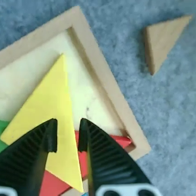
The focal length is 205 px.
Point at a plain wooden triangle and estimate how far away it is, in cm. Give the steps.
Location: (160, 38)
Endpoints: (144, 27), (173, 46)
Apparent size = √((173 - 144)² + (46 - 27)²) = 35 px
Physical size ≈ 2.4 cm
Depth = focal length · physical size / apparent size = 205 · 2.4 / 35 = 14.1 cm
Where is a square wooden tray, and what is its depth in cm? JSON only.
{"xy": [96, 63], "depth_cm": 13.6}
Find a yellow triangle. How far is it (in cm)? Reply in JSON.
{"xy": [51, 104], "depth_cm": 13.5}
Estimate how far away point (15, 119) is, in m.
0.134
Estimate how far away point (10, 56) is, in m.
0.128
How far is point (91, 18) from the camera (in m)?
0.137
